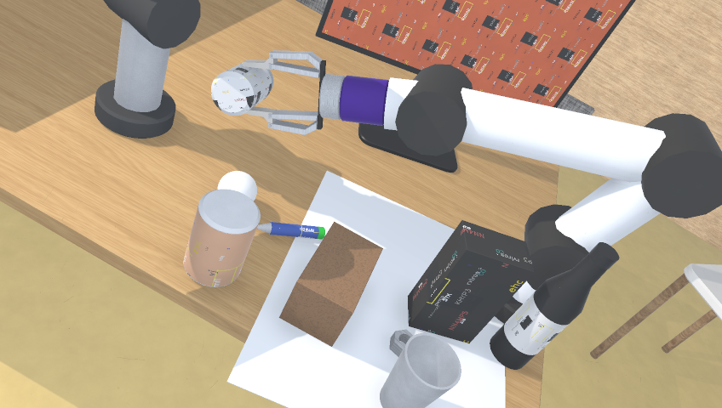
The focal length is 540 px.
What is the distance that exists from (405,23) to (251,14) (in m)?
0.468

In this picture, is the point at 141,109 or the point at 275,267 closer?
the point at 275,267

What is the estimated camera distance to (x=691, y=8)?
237.7 centimetres

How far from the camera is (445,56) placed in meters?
1.029

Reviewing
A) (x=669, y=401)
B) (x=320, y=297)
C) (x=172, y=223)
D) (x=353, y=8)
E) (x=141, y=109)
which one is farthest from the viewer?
(x=669, y=401)

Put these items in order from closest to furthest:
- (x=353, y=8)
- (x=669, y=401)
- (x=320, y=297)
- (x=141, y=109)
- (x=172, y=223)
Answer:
(x=320, y=297), (x=172, y=223), (x=141, y=109), (x=353, y=8), (x=669, y=401)

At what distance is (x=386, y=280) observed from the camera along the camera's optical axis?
0.818m

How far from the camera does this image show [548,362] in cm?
172.4

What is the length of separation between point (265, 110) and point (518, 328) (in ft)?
1.573

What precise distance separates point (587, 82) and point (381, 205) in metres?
2.155

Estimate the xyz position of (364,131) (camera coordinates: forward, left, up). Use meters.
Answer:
(1.084, -0.008, 0.145)

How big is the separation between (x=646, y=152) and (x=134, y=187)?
678 mm

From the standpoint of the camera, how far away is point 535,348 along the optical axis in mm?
752

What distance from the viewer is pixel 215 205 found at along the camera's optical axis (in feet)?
2.106

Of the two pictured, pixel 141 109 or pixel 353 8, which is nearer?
pixel 141 109

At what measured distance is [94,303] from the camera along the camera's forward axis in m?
1.284

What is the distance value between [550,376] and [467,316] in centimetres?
110.1

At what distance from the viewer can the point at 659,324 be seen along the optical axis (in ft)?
6.920

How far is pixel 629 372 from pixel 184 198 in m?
1.675

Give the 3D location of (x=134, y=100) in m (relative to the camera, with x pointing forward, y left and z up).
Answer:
(0.811, 0.339, 0.155)

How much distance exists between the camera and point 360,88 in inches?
29.71

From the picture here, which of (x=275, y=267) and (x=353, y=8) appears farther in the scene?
(x=353, y=8)

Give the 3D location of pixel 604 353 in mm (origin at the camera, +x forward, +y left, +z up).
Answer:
(1860, -833, -512)
